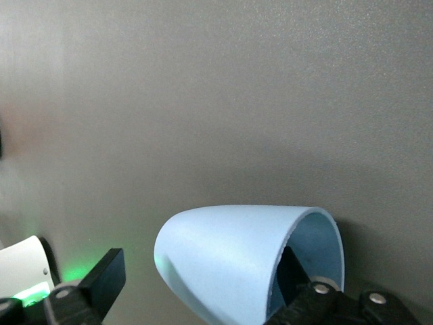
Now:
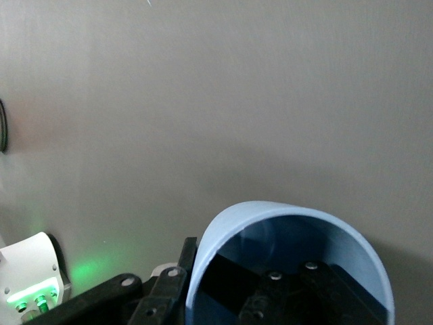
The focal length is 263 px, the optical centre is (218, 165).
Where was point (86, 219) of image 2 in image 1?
[72, 218]
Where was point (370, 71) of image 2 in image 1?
out of view
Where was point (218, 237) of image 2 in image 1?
moved
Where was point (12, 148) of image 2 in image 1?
[5, 153]
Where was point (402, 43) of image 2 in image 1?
out of view
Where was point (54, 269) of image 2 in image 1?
[45, 273]
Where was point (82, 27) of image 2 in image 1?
[56, 16]
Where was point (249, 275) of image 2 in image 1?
on the gripper
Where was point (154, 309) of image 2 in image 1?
on the gripper
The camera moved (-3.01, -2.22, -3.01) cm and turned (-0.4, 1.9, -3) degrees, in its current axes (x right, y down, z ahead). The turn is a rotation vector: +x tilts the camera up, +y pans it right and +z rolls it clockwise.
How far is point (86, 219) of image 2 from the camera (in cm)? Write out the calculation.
In image 1: (72, 218)
Lens distortion: small
Without the rotation = (72, 218) rotated by (0.4, -1.9, 3) degrees = (58, 209)
Disparity in x = 58 - 86 = -28 px
Pixels from centre = 58 - 218 = -160 px
Depth = (focal length × move right - pixels from centre × move ahead) / disparity = (263 × (-3.01) - (-160) × (-3.01)) / (-28) = (-791.63 - 481.6) / (-28) = -1273.23 / (-28) = 45.5 cm
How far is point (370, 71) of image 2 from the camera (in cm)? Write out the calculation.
In image 1: out of view, so can't triangulate
Depth ≈ 17.4 cm
